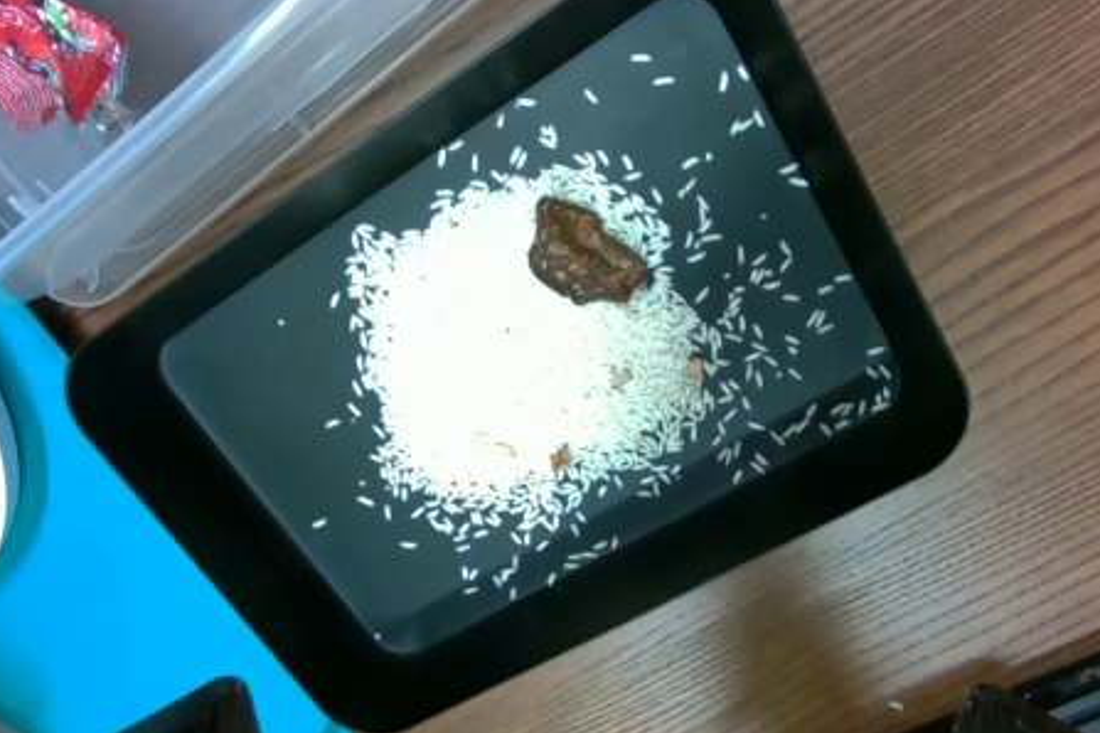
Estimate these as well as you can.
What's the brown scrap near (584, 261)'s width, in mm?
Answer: around 29 mm
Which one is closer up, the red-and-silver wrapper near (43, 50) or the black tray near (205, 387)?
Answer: the red-and-silver wrapper
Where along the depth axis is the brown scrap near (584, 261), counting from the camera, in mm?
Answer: around 267 mm
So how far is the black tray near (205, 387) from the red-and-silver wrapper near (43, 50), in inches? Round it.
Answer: around 5 in
